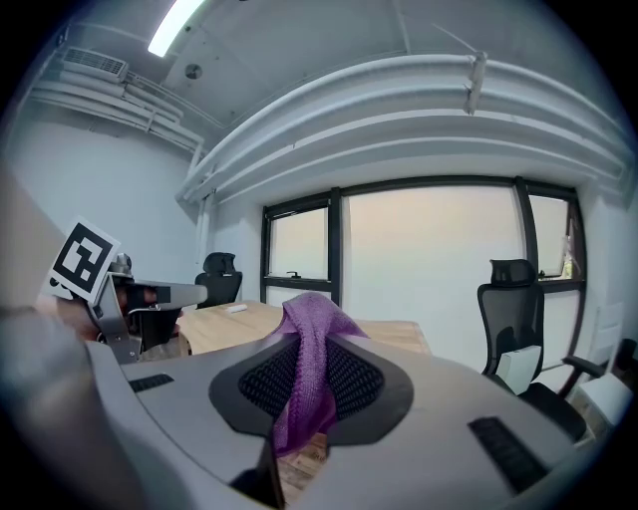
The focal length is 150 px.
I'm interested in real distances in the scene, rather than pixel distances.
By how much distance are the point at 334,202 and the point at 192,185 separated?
157.1 cm

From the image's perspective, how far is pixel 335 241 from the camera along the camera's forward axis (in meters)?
1.250

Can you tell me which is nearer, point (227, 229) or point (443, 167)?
point (443, 167)

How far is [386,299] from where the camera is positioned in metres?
1.128

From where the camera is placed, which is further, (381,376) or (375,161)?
(375,161)

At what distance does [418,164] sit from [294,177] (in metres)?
0.963

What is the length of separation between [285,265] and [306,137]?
3.888 ft

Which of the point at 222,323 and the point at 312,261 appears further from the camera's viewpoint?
the point at 312,261

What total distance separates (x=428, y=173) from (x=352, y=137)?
64.2cm

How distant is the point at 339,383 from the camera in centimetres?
8.2

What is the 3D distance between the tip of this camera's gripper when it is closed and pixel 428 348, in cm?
64.0

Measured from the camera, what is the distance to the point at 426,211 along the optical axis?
3.298 feet

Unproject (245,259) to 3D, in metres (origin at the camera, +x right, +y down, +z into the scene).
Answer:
(-0.748, 0.002, 1.474)

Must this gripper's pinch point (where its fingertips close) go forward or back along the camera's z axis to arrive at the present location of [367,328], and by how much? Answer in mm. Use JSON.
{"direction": "forward", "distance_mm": 610}

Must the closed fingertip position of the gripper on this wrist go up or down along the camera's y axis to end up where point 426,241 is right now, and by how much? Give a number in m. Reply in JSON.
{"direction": "up", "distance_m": 0.188}

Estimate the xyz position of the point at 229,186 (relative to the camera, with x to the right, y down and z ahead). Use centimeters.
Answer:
(-101.7, -83.6, 149.9)

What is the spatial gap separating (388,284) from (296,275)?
2.832ft

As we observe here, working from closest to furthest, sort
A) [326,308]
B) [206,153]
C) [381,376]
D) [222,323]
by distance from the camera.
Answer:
[381,376]
[326,308]
[222,323]
[206,153]

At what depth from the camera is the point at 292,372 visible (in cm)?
8.9

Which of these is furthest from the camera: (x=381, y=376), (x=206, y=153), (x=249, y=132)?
(x=206, y=153)

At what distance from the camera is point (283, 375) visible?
0.079 meters

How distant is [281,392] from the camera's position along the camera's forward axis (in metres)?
0.075

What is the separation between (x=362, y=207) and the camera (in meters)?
1.247

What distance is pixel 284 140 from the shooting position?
0.911 meters

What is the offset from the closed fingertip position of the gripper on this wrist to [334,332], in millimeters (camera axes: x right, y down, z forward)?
(19, 2, 2)

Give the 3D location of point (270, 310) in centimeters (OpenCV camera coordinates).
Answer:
(-34.4, 36.9, 103.8)

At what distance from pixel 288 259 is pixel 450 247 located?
145.4cm
